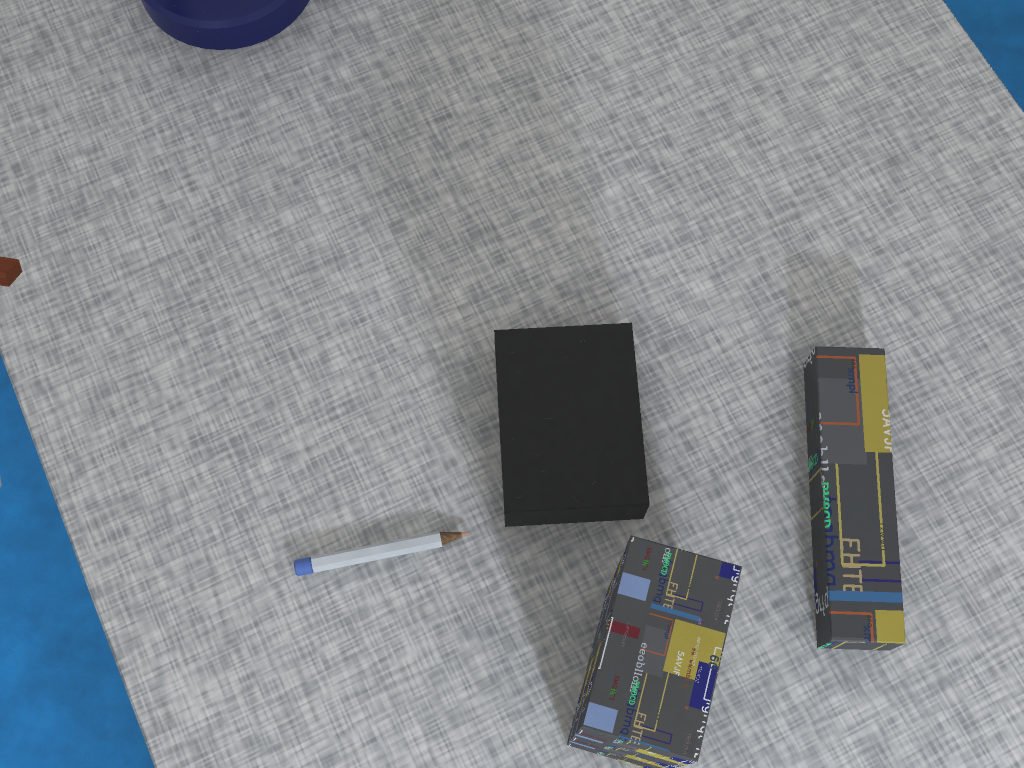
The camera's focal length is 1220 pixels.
1. If you measured straight from the pencil located at (374, 552) to the box located at (655, 656) with a ruler, what would you get? Roughly is fine.
10 inches
2. does the box located at (655, 656) exceed 20 inches in distance from the camera
Write 1 for yes and 0 for no.
1
3. Distance from point (263, 30) to point (461, 231)? Roughly is fine.
9 inches
